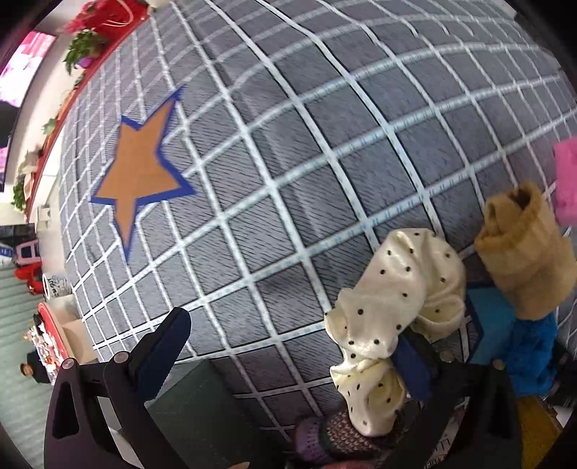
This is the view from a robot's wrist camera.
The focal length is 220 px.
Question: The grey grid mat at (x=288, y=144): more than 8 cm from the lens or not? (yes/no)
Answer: Yes.

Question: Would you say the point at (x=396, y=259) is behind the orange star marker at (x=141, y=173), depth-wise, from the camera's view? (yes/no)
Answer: No.

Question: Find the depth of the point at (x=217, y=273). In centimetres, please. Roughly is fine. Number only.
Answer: 13

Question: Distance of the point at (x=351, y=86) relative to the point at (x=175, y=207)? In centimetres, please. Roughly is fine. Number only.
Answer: 14

